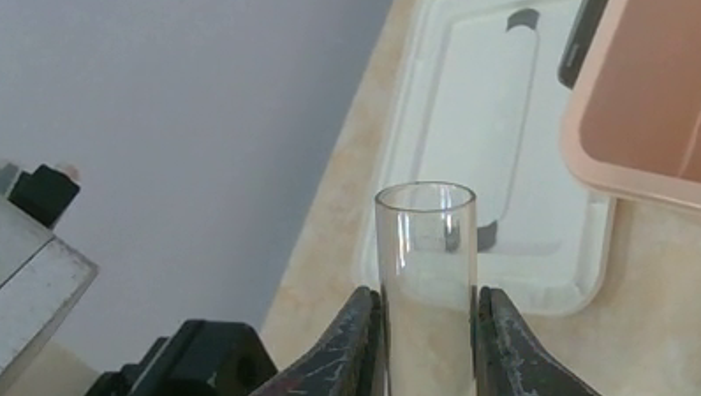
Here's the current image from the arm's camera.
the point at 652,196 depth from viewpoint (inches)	12.4
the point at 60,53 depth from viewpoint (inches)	23.8
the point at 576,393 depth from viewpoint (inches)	3.6
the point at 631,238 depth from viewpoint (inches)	18.6
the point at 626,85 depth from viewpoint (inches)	14.6
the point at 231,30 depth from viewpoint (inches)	27.1
